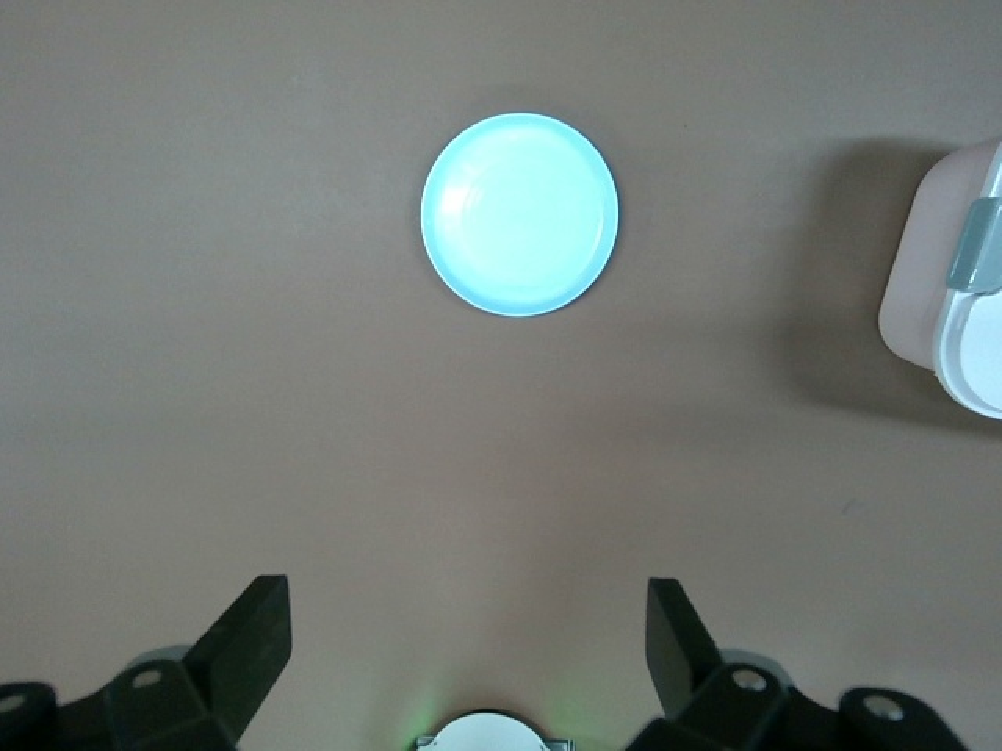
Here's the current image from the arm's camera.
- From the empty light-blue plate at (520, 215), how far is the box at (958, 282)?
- Between the empty light-blue plate at (520, 215) and the box at (958, 282), the distance is 35.5 centimetres.
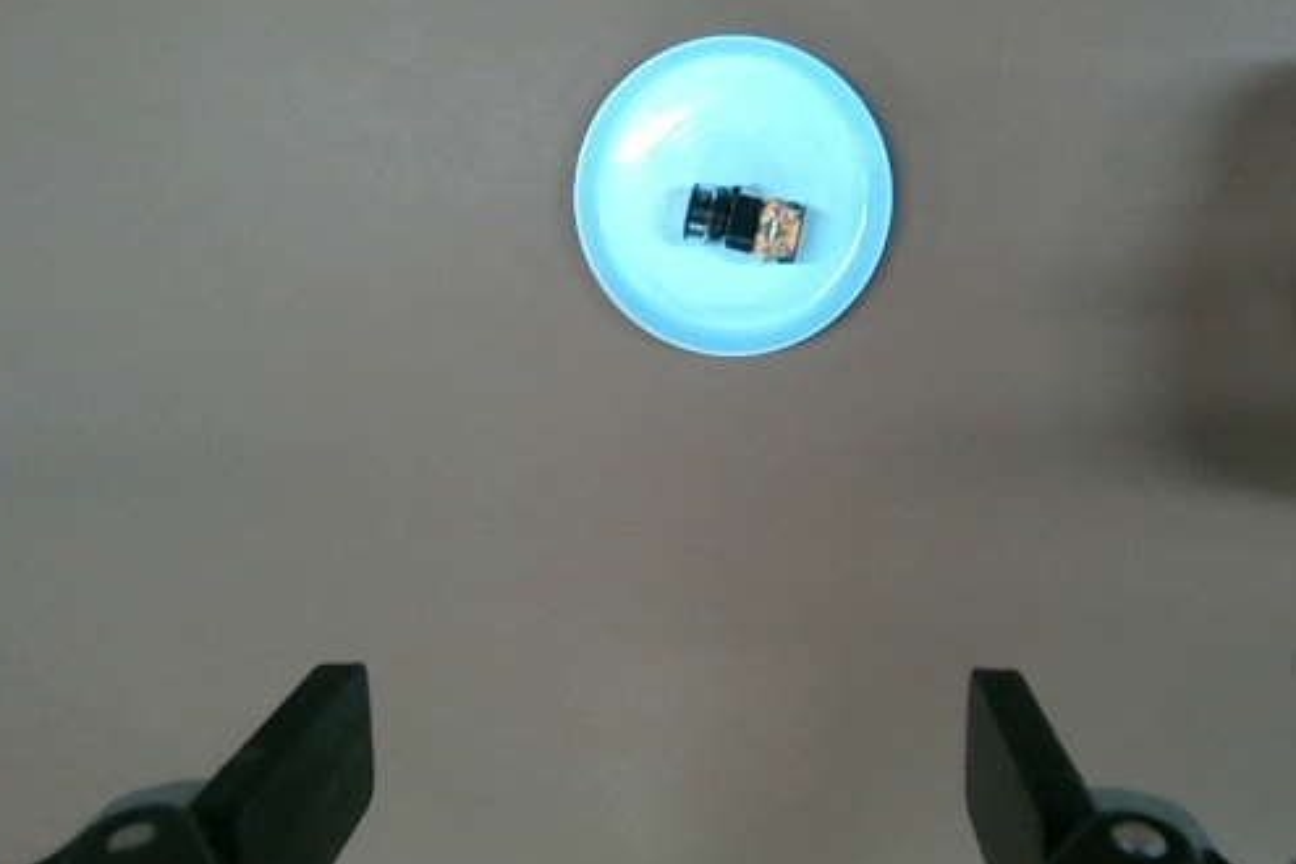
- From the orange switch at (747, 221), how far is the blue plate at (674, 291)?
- Between the orange switch at (747, 221) and the blue plate at (674, 291), the distance is 6.5 centimetres.
